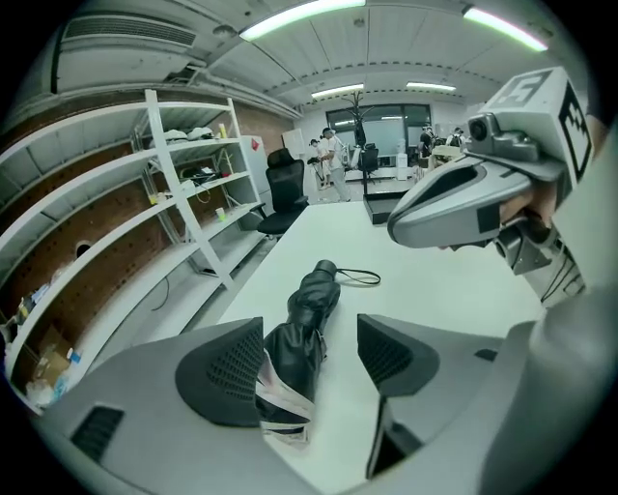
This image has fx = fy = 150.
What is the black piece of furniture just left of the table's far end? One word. Chair
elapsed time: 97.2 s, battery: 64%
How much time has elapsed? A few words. 97.2 s
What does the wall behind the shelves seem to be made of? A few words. Reddish-brown brick
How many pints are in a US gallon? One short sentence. There are 8 pints in a US gallon.
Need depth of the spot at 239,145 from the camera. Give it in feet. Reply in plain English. Its depth is about 4.7 ft.
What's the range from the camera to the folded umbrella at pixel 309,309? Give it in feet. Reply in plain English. Estimated at 0.5 ft.
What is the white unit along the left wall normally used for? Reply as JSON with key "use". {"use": "storing items"}
